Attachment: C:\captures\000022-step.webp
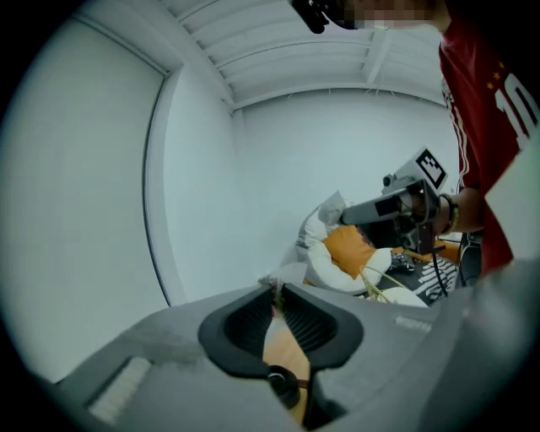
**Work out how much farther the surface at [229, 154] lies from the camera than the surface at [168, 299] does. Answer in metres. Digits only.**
0.759

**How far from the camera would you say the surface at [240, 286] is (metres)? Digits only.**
1.117

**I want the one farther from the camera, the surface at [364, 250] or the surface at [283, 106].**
surface at [283, 106]

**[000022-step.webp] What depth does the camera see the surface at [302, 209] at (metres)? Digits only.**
1.487

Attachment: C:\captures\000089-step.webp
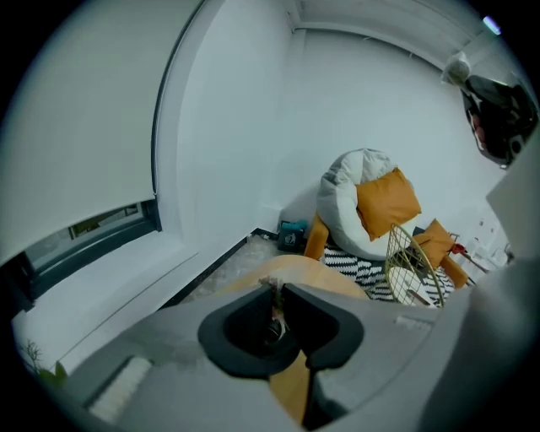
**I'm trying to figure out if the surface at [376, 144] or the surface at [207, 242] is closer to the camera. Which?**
surface at [207, 242]

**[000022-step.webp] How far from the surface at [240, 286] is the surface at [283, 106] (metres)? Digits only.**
2.261

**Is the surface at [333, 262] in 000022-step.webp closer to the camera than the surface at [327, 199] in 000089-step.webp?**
No

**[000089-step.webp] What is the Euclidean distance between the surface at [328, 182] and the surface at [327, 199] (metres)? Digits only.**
0.139

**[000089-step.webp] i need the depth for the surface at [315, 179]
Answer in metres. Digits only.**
1.282

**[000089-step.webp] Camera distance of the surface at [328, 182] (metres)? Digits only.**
0.824

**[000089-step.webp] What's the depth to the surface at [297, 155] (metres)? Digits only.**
1.250

